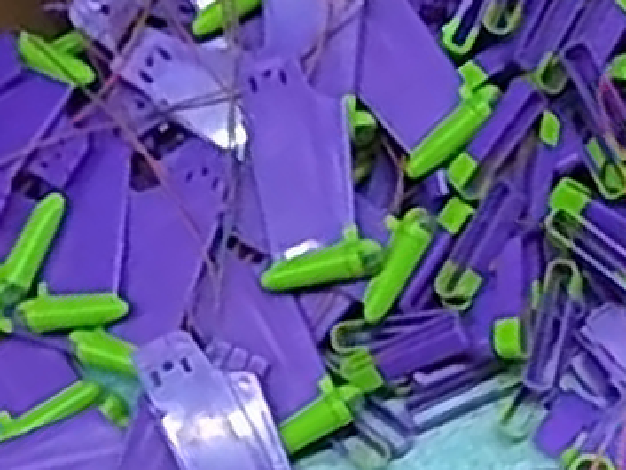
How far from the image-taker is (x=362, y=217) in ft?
1.494

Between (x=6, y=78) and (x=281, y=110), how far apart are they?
0.377ft

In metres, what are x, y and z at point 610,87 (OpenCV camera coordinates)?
(0.108, -0.054, 0.454)

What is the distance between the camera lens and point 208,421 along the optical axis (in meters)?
0.436

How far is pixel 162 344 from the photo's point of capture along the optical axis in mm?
448

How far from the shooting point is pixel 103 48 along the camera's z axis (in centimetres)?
49.4

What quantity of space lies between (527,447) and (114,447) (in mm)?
146

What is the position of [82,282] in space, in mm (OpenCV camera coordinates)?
(-84, 18, 470)

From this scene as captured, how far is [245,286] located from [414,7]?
12.4 centimetres

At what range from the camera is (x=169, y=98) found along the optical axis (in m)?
0.478

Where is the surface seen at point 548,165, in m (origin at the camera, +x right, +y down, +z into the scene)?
(0.086, -0.025, 0.454)

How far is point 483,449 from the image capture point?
447 mm

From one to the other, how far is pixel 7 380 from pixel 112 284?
2.17 inches

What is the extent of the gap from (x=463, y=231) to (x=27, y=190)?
16.6 centimetres

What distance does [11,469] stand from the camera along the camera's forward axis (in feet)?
1.466

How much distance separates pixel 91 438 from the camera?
448 millimetres

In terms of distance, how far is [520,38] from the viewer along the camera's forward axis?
1.519 ft

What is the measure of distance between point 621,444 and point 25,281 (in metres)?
0.222
